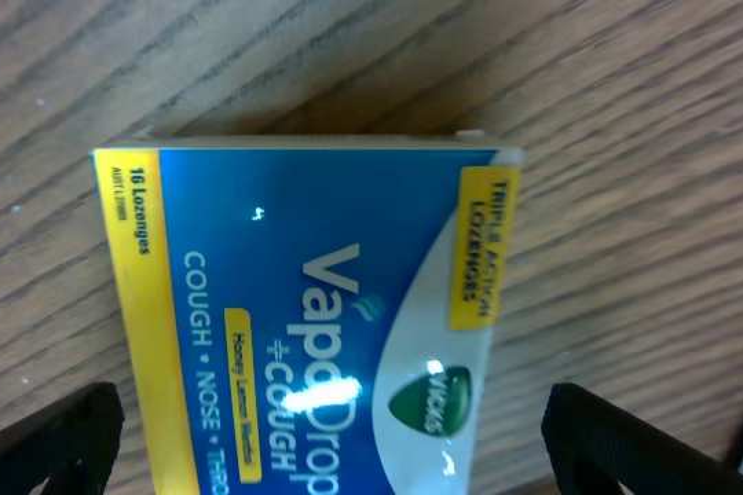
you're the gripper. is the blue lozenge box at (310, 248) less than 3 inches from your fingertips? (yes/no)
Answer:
Yes.
